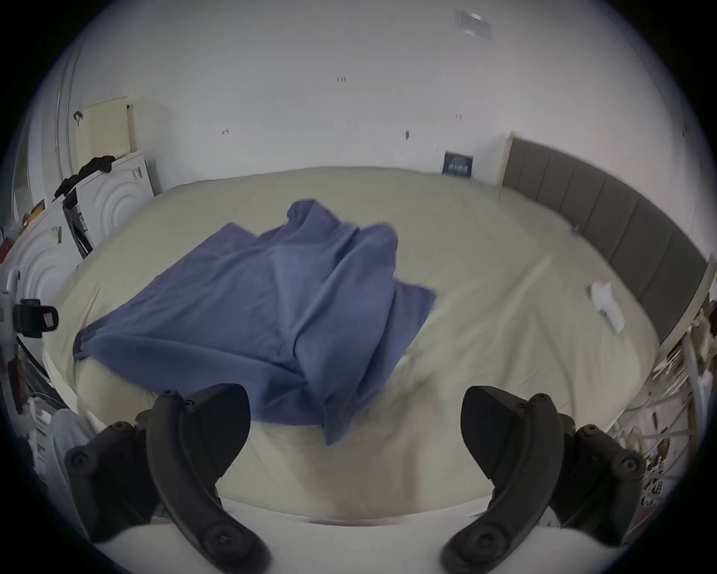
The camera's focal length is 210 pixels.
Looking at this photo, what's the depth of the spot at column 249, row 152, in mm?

898 mm.

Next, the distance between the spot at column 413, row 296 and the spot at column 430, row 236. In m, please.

0.197 m.

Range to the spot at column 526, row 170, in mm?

708 mm.

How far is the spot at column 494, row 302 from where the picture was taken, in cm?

26.8 cm.

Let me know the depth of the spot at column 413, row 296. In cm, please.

25.8 cm.

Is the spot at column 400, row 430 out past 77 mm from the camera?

Yes.

